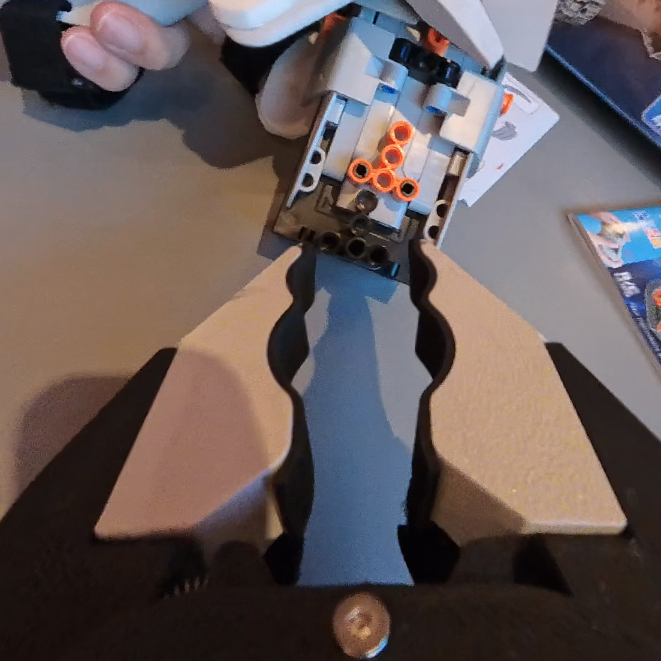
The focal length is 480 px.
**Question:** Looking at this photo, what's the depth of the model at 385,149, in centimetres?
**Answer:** About 14.7 centimetres.

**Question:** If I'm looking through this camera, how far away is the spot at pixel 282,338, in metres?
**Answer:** Around 0.101 metres.

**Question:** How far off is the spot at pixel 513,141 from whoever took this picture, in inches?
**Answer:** The camera is 10.5 inches from the spot at pixel 513,141.

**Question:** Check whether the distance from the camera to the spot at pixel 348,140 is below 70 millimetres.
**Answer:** No.

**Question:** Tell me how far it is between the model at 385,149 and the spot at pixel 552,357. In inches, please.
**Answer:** It comes to 3.5 inches.

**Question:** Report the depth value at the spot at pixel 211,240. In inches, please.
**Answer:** Somewhere near 7.5 inches.

